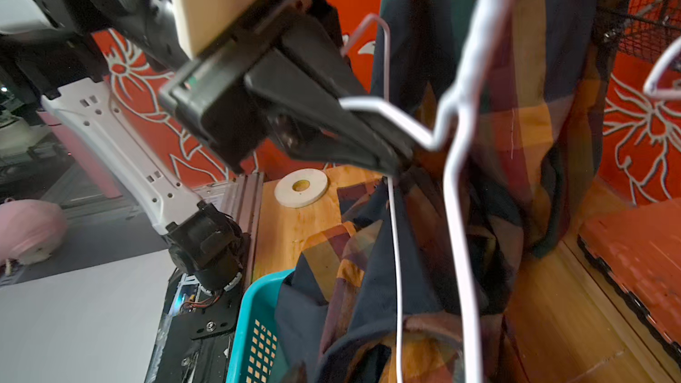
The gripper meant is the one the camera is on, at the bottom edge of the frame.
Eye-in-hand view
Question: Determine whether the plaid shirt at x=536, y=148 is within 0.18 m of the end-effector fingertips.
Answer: No

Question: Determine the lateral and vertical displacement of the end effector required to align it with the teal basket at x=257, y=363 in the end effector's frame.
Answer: 0.147 m left; 0.228 m down

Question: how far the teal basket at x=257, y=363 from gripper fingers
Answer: About 0.322 m

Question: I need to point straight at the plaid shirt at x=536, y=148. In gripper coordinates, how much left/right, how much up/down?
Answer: 0.188 m right; 0.028 m down

